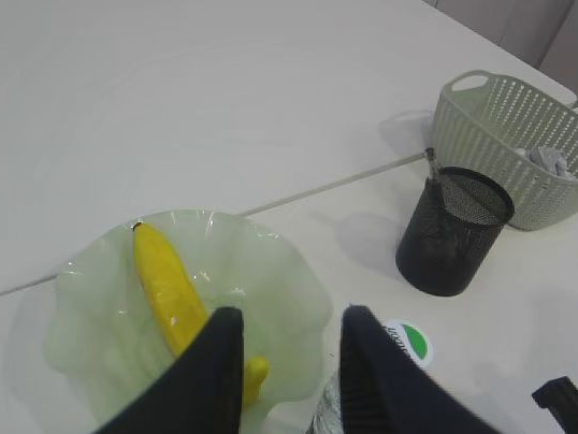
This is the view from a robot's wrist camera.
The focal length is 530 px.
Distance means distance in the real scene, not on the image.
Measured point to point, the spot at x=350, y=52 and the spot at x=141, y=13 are fourteen inches apart.
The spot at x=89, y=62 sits thirty inches from the camera.
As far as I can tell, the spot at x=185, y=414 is three inches from the camera.
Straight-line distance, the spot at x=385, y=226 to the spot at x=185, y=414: twenty-one inches.
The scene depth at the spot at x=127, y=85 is twenty-nine inches.
